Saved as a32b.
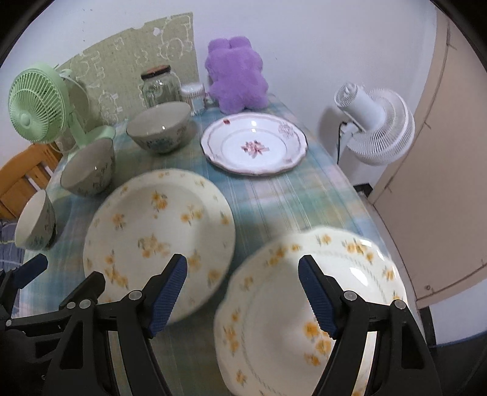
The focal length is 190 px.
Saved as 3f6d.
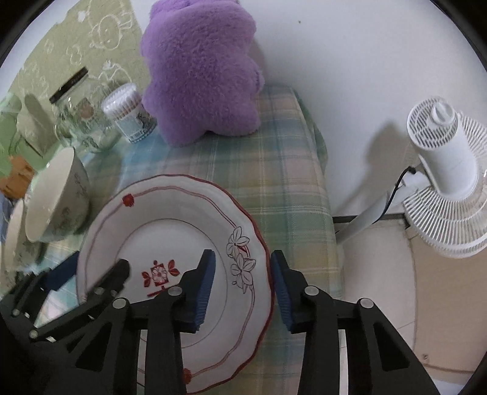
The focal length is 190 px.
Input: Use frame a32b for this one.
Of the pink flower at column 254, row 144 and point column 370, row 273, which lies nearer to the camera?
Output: point column 370, row 273
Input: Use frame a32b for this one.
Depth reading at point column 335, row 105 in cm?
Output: about 58.5 centimetres
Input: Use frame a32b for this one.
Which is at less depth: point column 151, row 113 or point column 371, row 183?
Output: point column 151, row 113
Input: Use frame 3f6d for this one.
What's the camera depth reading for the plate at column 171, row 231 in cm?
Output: about 15.4 centimetres
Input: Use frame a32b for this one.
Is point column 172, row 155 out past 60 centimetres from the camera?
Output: no
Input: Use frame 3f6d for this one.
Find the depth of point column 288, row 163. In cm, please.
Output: about 18.0 centimetres
